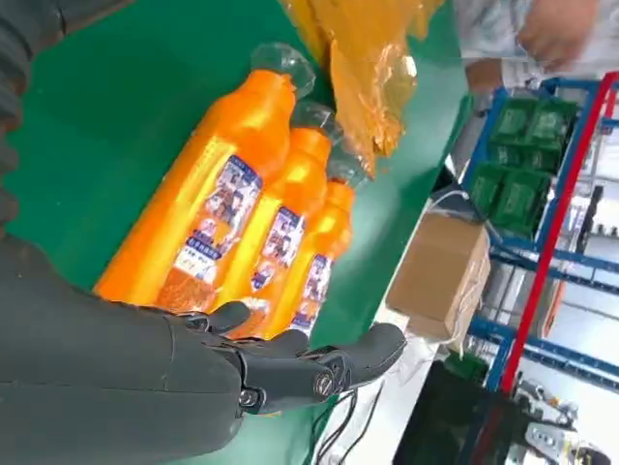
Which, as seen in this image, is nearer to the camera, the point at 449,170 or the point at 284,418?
the point at 284,418

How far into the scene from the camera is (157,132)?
1.081 ft

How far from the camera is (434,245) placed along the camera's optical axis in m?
0.808

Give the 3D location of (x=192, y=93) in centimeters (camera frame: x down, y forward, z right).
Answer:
(-11.5, 34.6, -9.7)

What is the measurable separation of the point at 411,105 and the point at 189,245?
1.660 ft

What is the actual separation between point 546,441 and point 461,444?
74.98 inches

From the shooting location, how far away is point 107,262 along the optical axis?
325 millimetres

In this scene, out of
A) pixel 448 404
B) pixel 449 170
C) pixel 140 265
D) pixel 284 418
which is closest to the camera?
pixel 140 265

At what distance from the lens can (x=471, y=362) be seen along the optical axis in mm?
2218

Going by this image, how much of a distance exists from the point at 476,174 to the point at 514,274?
6.937 ft

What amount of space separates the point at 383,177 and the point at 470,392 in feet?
5.054

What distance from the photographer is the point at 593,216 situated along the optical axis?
15.094ft

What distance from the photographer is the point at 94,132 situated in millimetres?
290

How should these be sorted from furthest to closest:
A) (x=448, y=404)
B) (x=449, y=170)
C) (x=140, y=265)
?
(x=448, y=404)
(x=449, y=170)
(x=140, y=265)

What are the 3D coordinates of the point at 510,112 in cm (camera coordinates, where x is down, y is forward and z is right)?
(-73.9, 260.3, 124.0)

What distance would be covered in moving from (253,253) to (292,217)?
5.5cm

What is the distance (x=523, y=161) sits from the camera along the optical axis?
98.09 inches

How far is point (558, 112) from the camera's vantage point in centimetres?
245.7

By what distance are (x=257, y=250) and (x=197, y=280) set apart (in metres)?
0.075

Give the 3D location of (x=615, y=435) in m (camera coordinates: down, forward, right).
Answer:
(1.557, 3.206, 2.347)

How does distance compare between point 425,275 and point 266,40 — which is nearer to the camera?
point 266,40

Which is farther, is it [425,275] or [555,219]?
[555,219]

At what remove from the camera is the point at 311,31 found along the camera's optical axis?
43.7 cm
